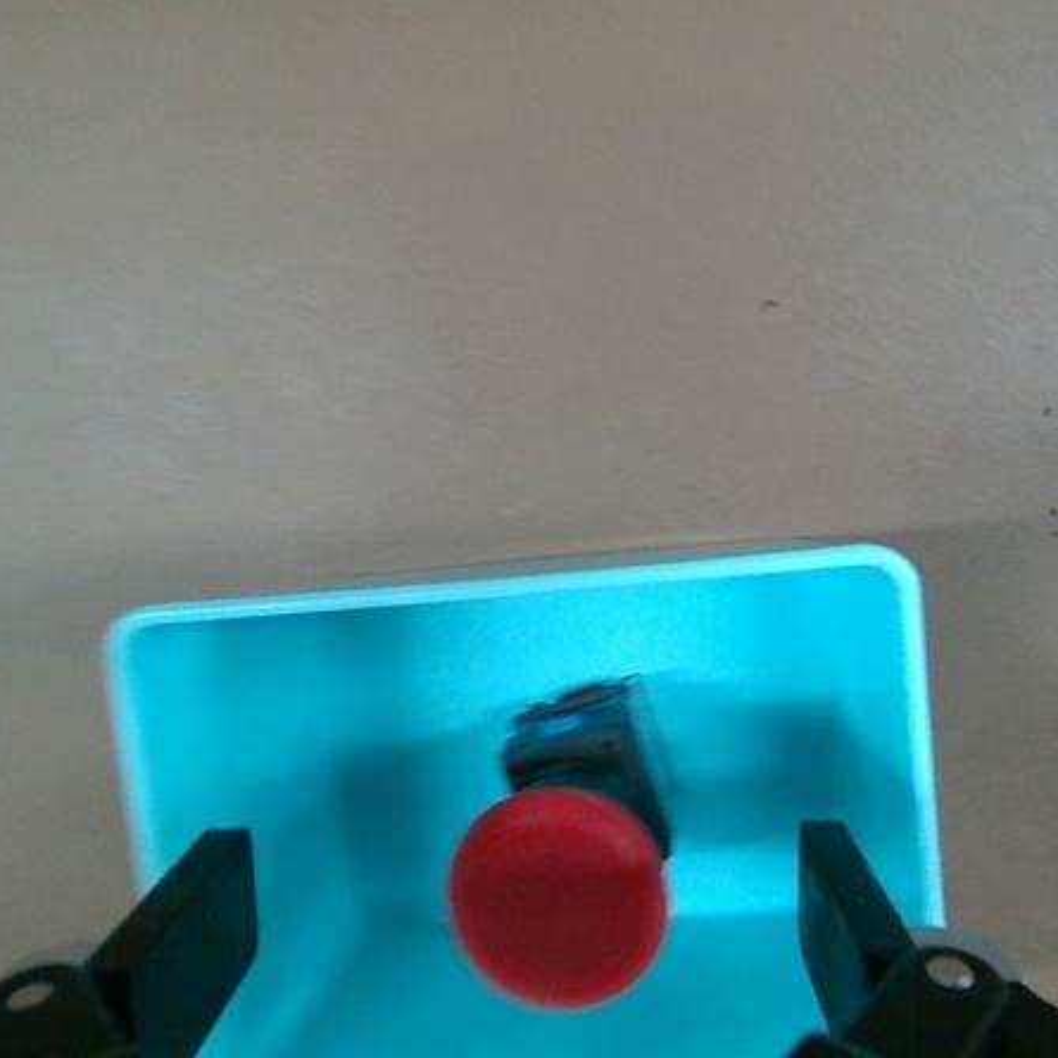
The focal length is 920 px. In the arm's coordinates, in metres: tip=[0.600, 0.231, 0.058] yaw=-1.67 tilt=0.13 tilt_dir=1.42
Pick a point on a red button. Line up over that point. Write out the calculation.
Red button: at (557, 895)
Spot straight below the gripper: (532, 846)
Offset right in the picture ≈ 0.006 m
Offset up in the picture ≈ -0.002 m
Picture right, in the arm's axes = (cos(yaw), sin(yaw)) = (cos(-1.67), sin(-1.67)) = (-0.099, -0.995)
Picture up, in the arm's axes = (-sin(yaw), cos(yaw)) = (0.995, -0.099)
Move = offset right · picture right + offset up · picture up = 0.006 · (-0.099, -0.995) + (-0.002) · (0.995, -0.099) = (-0.003, -0.006) m
Target = tip + move = (0.600, 0.231) + (-0.003, -0.006) = (0.597, 0.225) m
Length of the move = √((-0.003)² + (-0.006)²) = 0.007 m
Lined up already (within 0.02 m)? 0.007 < 0.02, so yes
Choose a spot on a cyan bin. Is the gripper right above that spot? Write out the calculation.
Cyan bin: at (880, 631)
Spot straight below the gripper: (532, 846)
Offset right in the picture ≈ 0.063 m
Offset up in the picture ≈ 0.035 m
Picture right, in the arm's axes = (cos(yaw), sin(yaw)) = (cos(-1.67), sin(-1.67)) = (-0.099, -0.995)
Picture up, in the arm's axes = (-sin(yaw), cos(yaw)) = (0.995, -0.099)
Move = offset right · picture right + offset up · picture up = 0.063 · (-0.099, -0.995) + 0.035 · (0.995, -0.099) = (0.029, -0.066) m
Target = tip + move = (0.600, 0.231) + (0.029, -0.066) = (0.629, 0.165) m
Length of the move = √(0.029² + (-0.066)²) = 0.072 m
Lined up (within 0.02 m)? 0.072 ≥ 0.02, so no
